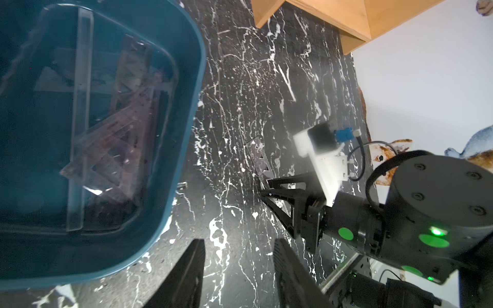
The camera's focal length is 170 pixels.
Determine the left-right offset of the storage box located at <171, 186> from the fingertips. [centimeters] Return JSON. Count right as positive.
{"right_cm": -6.4}

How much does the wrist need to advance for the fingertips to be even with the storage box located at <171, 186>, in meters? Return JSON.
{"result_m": 0.065}

